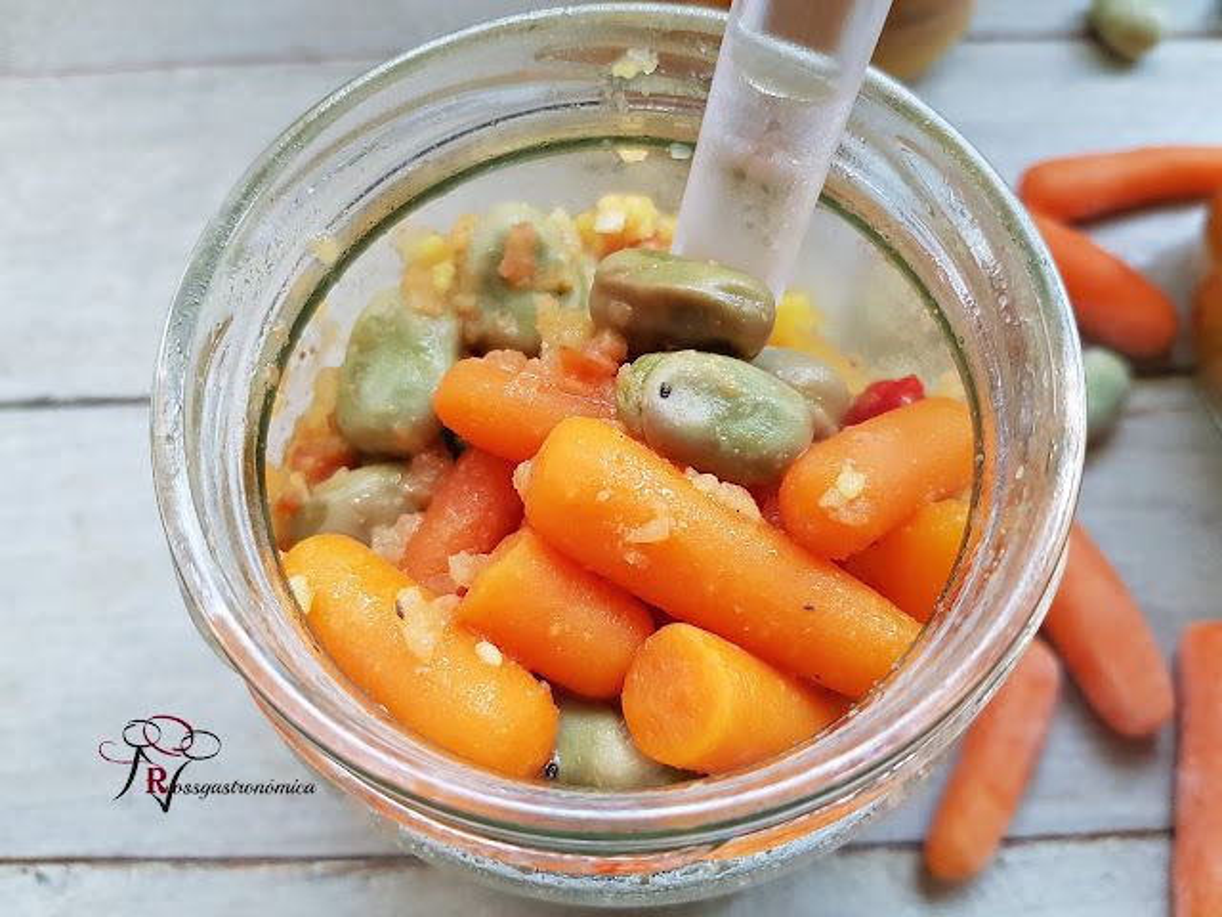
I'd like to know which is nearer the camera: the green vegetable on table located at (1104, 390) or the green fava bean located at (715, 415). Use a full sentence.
Of the green vegetable on table located at (1104, 390) and the green fava bean located at (715, 415), nearest the camera position is the green fava bean.
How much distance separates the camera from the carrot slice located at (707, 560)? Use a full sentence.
In camera coordinates, the carrot slice located at (707, 560) has a depth of 19.8 cm.
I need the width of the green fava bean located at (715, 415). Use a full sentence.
The green fava bean located at (715, 415) is approximately 1.2 cm in width.
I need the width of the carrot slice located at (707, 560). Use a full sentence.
To grasp the carrot slice located at (707, 560), the gripper must open about 1.2 cm.
